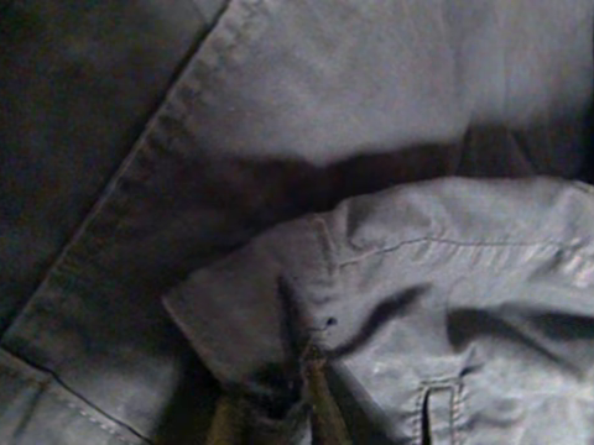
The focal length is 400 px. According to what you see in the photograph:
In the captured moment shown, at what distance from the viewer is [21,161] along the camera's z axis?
8.7 cm

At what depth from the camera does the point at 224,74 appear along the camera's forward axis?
11.1cm

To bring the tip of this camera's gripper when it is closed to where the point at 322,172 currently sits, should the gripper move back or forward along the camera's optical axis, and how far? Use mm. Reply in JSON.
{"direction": "forward", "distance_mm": 39}

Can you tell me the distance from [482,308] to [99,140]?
13.6 cm

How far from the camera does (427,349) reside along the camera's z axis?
5.52 inches

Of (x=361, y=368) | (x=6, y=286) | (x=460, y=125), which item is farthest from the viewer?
(x=460, y=125)

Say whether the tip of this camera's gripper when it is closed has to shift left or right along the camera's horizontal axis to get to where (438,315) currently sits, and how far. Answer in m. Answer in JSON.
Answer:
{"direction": "right", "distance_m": 0.055}

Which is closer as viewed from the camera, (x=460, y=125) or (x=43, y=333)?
(x=43, y=333)

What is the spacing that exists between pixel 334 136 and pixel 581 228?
90 millimetres

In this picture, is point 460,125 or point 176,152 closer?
point 176,152

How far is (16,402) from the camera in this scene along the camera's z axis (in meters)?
0.09

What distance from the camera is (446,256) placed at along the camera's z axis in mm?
135

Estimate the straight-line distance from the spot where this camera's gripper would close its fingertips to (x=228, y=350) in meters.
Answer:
0.01

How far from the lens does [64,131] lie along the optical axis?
0.299 feet

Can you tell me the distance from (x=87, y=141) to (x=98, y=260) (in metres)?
0.03

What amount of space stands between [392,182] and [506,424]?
102 mm

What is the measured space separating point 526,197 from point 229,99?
9.9cm

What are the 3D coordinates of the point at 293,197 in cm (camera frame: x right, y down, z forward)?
(-0.1, -0.8, 13.0)

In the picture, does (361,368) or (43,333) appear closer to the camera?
(43,333)

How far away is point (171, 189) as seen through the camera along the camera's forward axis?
107mm

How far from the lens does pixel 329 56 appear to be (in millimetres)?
130

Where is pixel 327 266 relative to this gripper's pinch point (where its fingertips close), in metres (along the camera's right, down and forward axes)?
(0.014, -0.021, 0.023)

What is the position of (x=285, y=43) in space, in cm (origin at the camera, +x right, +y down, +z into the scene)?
(-0.4, -5.4, 12.0)

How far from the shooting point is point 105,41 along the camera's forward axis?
93 mm

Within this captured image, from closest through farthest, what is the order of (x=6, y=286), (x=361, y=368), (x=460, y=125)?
(x=6, y=286), (x=361, y=368), (x=460, y=125)

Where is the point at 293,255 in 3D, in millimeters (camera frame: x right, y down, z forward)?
(-1, 9, 113)

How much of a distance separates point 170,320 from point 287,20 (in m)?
0.10
